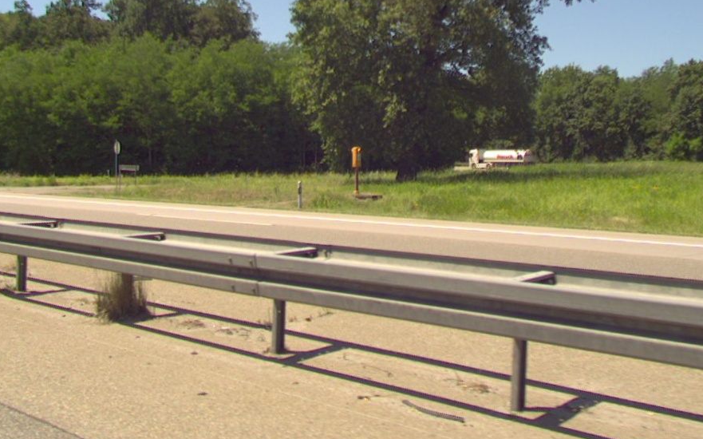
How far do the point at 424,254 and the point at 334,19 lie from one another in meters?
29.3

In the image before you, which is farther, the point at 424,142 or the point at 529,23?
the point at 529,23

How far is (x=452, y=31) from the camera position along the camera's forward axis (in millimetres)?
43033

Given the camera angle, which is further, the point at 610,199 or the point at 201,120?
the point at 201,120

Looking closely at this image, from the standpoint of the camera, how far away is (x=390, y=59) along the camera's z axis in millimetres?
40382

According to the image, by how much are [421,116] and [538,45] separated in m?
8.26

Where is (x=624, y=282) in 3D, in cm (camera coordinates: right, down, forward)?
(357, 79, 1057)

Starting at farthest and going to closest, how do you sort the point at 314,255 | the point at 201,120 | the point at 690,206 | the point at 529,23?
the point at 201,120 → the point at 529,23 → the point at 690,206 → the point at 314,255

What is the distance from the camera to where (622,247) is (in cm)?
1651

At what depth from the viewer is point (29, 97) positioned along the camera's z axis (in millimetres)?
78774

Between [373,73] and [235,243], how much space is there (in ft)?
92.6

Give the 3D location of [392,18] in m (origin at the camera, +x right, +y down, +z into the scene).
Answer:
(2.01, -9.55, 38.31)

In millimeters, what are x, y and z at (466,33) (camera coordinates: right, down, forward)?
(5831, -9153, 39666)

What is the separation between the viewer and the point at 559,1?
43334 millimetres

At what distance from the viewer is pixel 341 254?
13.5 metres

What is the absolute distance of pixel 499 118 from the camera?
156ft

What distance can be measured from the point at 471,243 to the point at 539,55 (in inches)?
1343

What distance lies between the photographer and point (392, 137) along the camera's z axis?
137ft

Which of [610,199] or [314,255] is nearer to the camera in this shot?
[314,255]

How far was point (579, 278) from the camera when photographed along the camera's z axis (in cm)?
1095

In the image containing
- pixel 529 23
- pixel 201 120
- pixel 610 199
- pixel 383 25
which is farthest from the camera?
pixel 201 120

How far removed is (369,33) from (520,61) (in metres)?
8.87

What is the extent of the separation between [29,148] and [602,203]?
6465 centimetres
